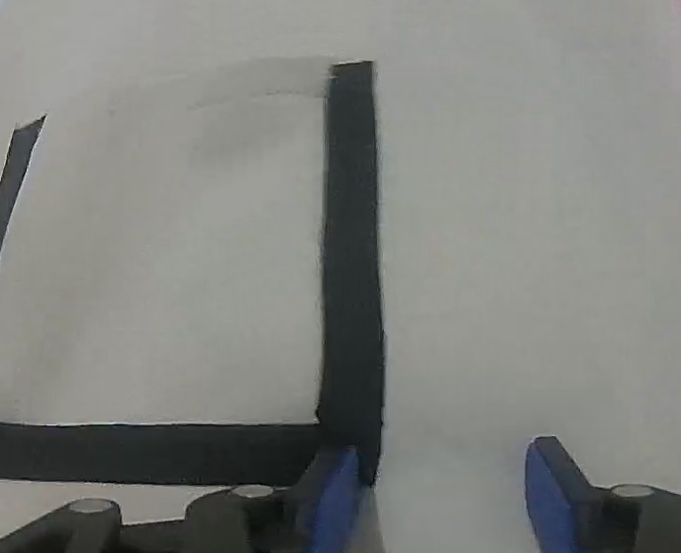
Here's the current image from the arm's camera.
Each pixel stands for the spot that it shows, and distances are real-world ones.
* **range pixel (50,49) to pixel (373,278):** 0.143 meters
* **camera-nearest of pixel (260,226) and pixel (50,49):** pixel (260,226)
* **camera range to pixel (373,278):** 0.136 meters
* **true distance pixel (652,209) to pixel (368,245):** 0.054 meters
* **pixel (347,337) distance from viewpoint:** 0.131 meters
